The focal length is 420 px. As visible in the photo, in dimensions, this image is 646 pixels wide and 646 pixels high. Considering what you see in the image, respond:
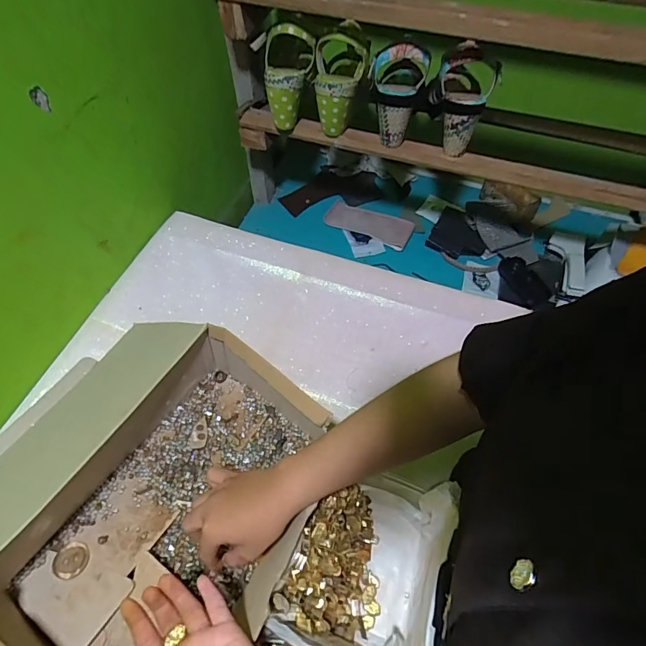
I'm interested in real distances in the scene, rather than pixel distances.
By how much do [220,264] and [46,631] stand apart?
0.485 meters

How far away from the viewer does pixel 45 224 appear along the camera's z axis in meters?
0.509

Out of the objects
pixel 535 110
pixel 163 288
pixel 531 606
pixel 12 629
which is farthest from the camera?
pixel 535 110

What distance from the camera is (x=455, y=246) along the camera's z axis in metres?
0.857

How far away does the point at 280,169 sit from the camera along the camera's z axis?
0.952 meters

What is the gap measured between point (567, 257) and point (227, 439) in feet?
2.338

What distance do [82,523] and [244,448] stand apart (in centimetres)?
18.5

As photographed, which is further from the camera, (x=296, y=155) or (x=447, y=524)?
(x=296, y=155)

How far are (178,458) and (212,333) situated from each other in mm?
153

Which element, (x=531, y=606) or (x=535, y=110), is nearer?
(x=531, y=606)

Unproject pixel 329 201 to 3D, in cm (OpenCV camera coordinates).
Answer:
(1.5, -26.9, 93.2)

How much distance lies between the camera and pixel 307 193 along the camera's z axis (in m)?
0.970

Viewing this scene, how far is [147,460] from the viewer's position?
0.501 meters

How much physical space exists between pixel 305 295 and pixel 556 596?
0.501 meters

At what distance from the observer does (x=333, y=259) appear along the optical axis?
0.682 meters

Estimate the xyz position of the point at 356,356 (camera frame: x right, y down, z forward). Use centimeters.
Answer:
(4.9, 4.8, 60.4)

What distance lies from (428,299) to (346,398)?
200mm

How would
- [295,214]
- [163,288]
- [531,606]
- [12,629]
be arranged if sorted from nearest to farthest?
[531,606] → [12,629] → [163,288] → [295,214]

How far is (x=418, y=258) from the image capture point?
858 mm

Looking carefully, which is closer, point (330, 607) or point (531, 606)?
point (531, 606)

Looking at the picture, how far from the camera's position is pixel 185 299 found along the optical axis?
646 millimetres

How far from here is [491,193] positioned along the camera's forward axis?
3.041ft

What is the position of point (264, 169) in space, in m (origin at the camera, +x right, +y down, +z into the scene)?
(-0.126, -0.334, 0.914)
